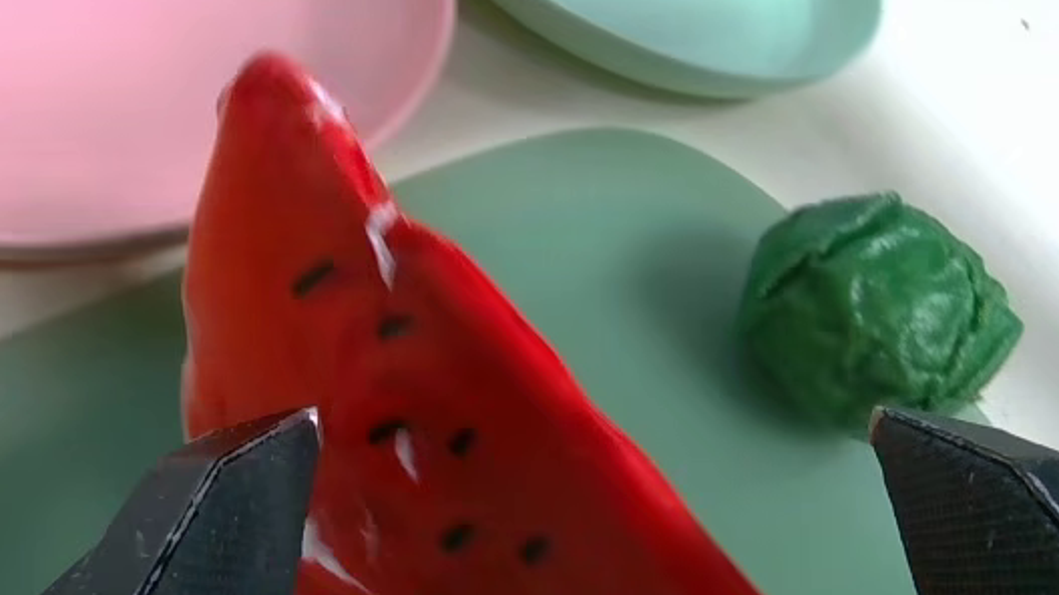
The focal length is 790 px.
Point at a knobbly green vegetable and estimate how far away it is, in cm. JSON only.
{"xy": [869, 308], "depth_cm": 17.1}
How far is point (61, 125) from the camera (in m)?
0.171
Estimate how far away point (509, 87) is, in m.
0.230
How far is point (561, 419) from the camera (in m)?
0.097
